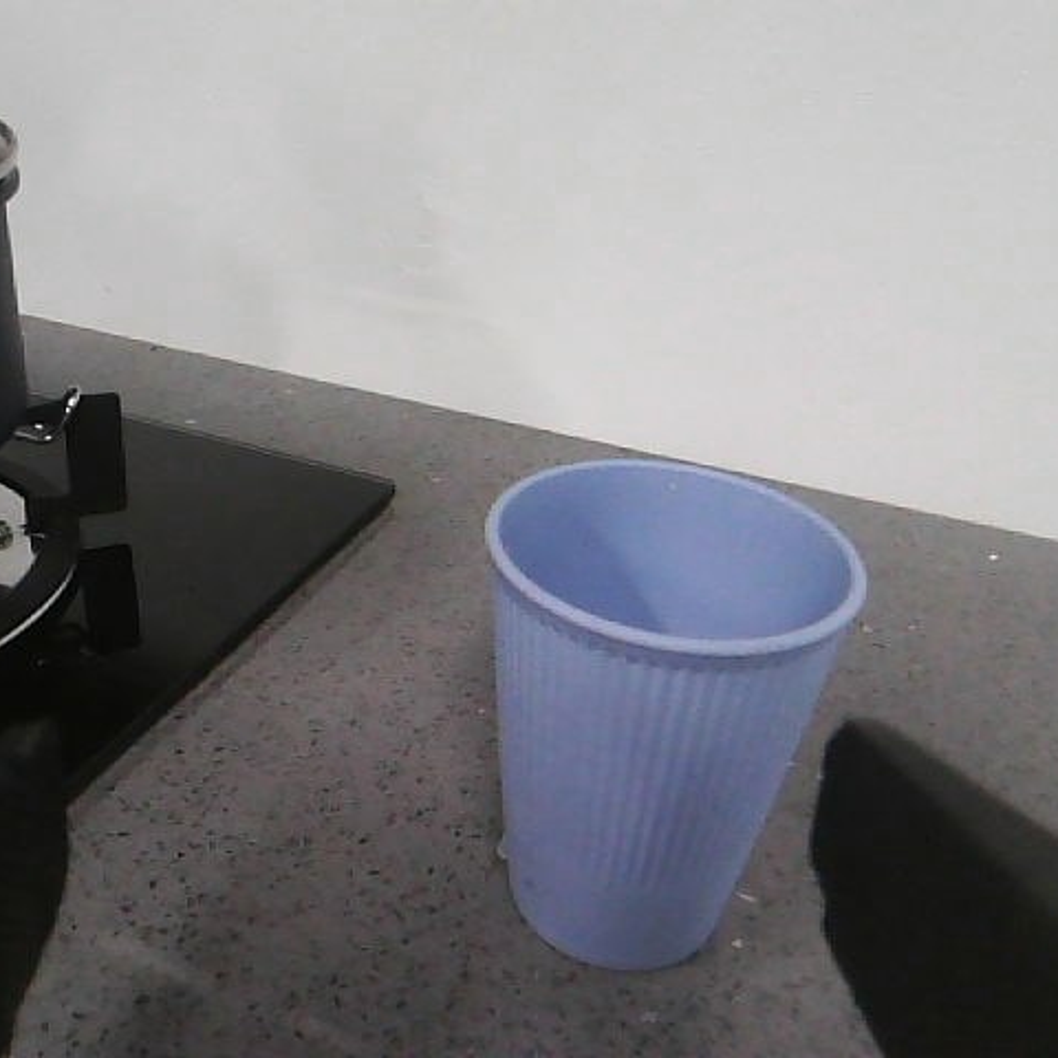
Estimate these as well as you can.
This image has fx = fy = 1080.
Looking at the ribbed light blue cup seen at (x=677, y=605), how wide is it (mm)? 71 mm.
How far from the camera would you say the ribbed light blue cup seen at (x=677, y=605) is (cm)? 28.6 cm.
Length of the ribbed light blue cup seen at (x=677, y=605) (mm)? 119 mm.
